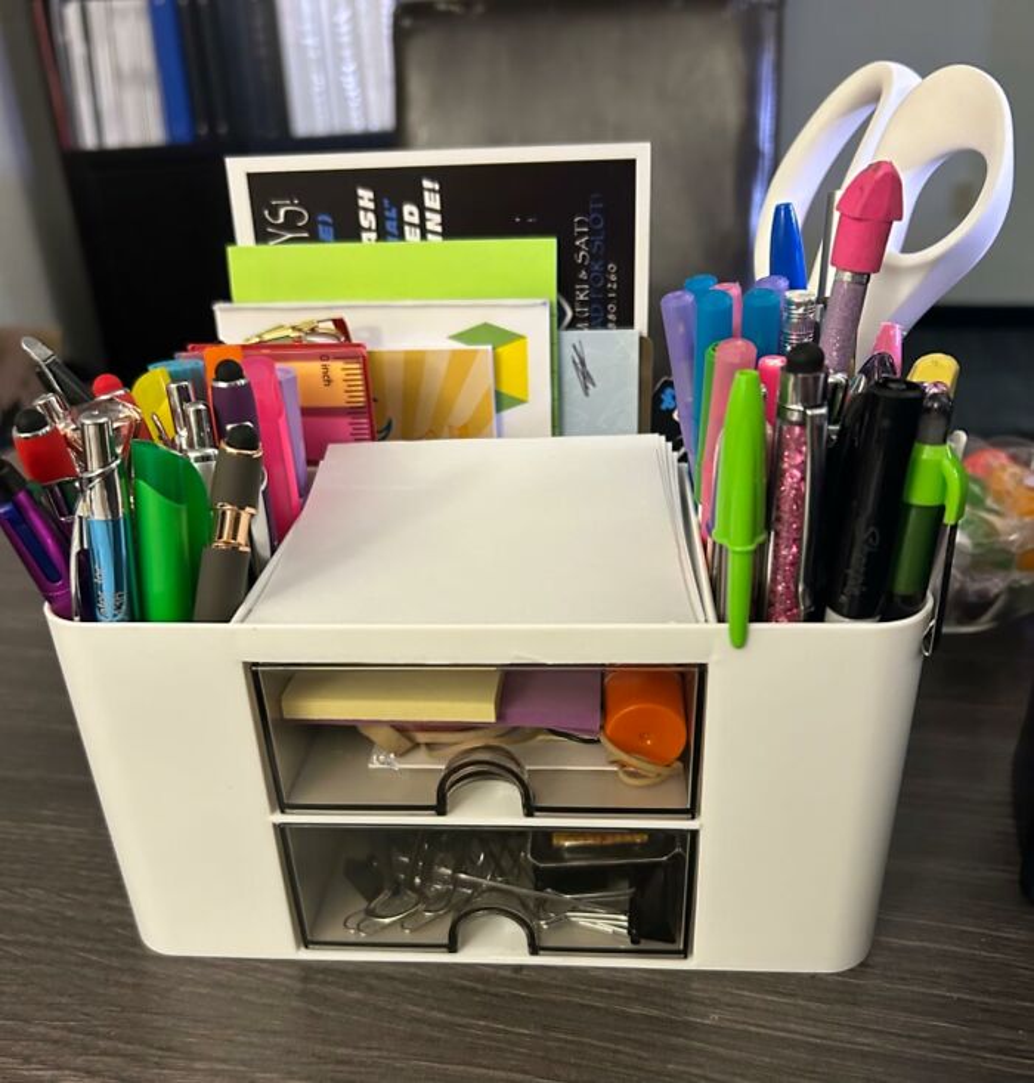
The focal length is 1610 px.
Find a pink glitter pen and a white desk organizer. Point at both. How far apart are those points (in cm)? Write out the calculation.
Pink glitter pen: pixel (796, 485), depth ≈ 34.1 cm
White desk organizer: pixel (733, 820), depth ≈ 37.1 cm
Difference in the image plane ≈ 7.7 cm
Depth difference = 37.1 - 34.1 = 3.0 cm
Total distance = √(difference in the image plane² + depth difference²) = √(7.7² + 3.0²) = 8.3 cm
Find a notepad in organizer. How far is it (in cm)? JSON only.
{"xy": [488, 538], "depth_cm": 39.1}
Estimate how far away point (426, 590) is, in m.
0.370
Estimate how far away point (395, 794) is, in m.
0.384
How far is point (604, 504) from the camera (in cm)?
40.5
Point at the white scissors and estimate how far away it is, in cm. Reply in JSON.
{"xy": [916, 155], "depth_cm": 41.3}
